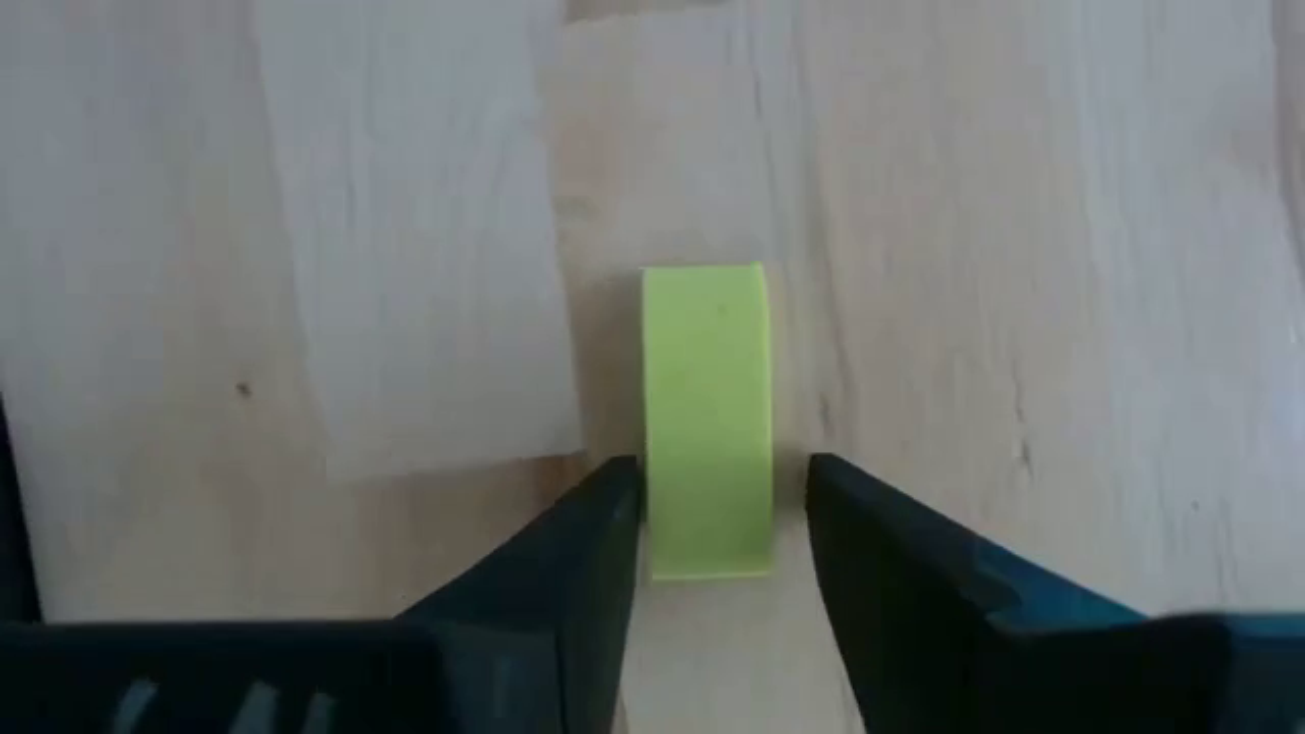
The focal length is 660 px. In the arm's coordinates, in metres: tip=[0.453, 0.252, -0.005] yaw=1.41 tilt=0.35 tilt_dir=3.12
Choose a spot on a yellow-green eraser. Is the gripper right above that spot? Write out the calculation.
Yellow-green eraser: at (708, 410)
Where the gripper would land: (728, 480)
Offset right in the image ≈ -0.003 m
Offset up in the image ≈ 0.014 m
Image right, in the arm's axes = (cos(yaw), sin(yaw)) = (cos(1.41), sin(1.41)) = (0.160, 0.987)
Image up, in the arm's axes = (-sin(yaw), cos(yaw)) = (-0.987, 0.160)
Move = offset right · image right + offset up · image up = -0.003 · (0.160, 0.987) + 0.014 · (-0.987, 0.160) = (-0.014, -0.001) m
New position = tip + move = (0.453, 0.252) + (-0.014, -0.001) = (0.439, 0.251) m
Length of the move = √((-0.014)² + (-0.001)²) = 0.014 m
Lined up (within 0.02 m)? 0.014 < 0.02, so yes
